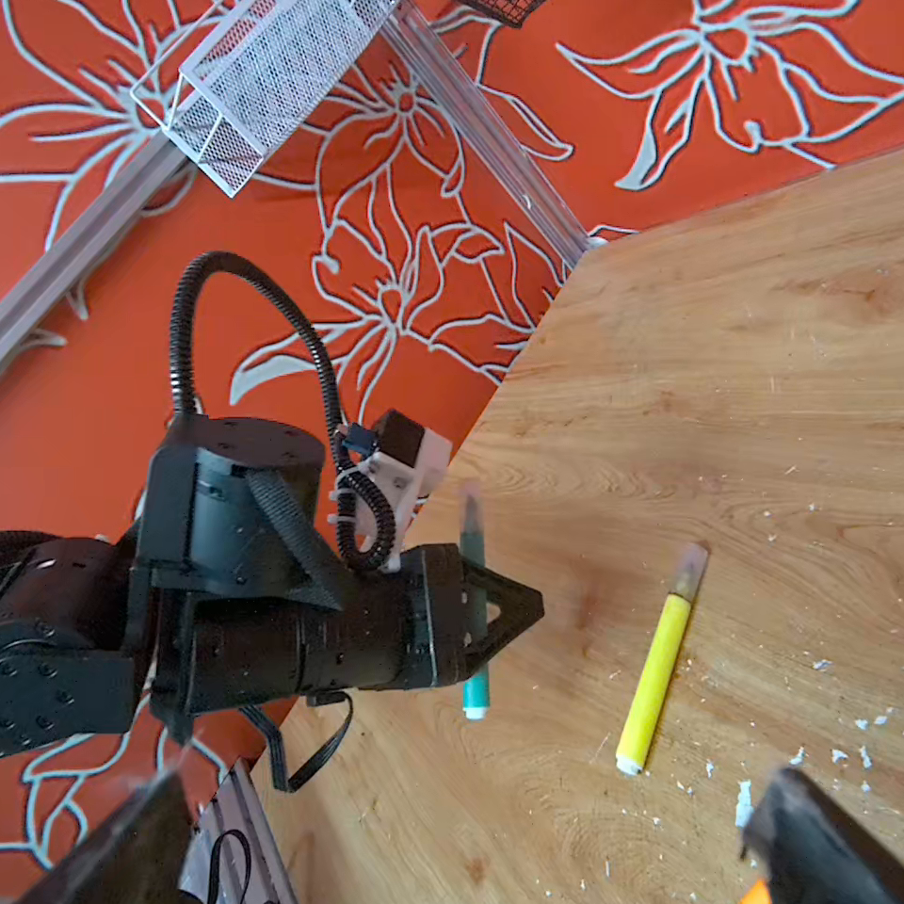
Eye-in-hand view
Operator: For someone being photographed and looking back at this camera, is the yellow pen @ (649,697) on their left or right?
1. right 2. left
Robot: 2.
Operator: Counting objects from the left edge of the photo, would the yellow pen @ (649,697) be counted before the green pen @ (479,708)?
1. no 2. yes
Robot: 1.
